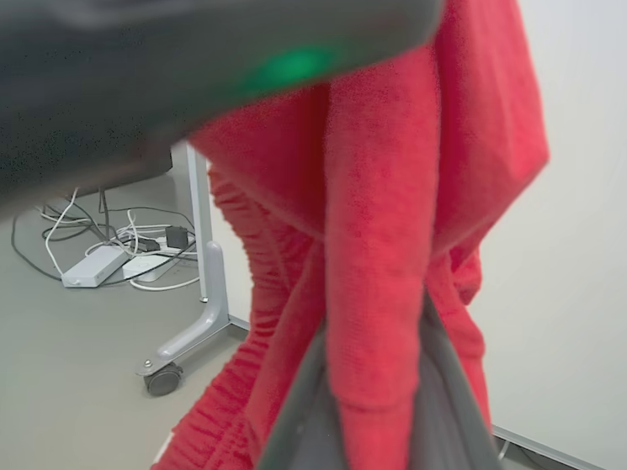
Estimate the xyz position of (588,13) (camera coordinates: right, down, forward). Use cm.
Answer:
(28.4, -23.4, 38.4)

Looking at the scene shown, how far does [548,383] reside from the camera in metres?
0.537

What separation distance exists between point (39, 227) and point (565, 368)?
1628 mm

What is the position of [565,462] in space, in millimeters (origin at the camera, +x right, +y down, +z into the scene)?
(381, 350, 560)

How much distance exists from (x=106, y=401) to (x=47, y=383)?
0.136 metres

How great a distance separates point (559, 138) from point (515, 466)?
0.538 meters

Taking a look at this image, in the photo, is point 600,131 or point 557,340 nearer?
point 600,131

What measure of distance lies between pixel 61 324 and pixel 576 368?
106.2cm

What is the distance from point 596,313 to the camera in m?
0.469

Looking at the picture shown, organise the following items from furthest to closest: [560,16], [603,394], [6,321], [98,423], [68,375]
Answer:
[6,321] > [68,375] > [98,423] > [603,394] > [560,16]

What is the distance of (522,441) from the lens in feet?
1.942

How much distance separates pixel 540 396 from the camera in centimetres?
55.1

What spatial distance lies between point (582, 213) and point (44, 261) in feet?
4.555

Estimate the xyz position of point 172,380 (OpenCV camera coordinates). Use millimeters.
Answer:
(-261, 274, 815)

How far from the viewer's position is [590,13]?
383 millimetres

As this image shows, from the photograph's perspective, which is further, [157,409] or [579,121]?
[157,409]

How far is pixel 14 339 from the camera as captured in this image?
0.980 metres

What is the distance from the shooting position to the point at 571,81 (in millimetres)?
413

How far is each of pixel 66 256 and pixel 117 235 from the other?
144mm

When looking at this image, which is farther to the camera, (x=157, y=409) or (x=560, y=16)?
(x=157, y=409)

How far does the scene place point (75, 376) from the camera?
0.869 metres

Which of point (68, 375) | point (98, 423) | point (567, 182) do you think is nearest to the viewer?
point (567, 182)

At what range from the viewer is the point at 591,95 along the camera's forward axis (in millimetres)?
405
